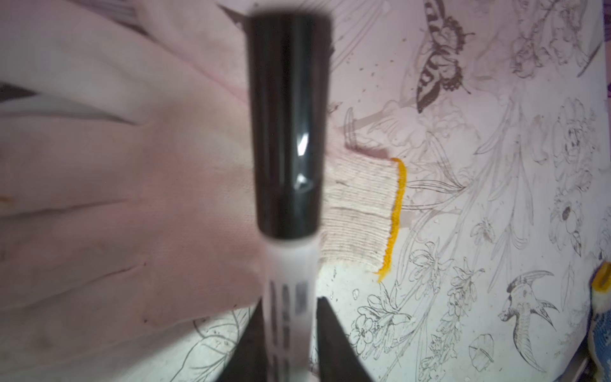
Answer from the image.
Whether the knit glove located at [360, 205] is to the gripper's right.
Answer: Yes
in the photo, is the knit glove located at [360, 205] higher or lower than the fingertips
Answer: Higher
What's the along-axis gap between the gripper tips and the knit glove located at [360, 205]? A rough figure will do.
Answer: Around 0.04 m
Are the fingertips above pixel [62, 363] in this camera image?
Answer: Yes
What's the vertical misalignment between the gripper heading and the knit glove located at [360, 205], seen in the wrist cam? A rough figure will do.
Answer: Up: 0.02 m
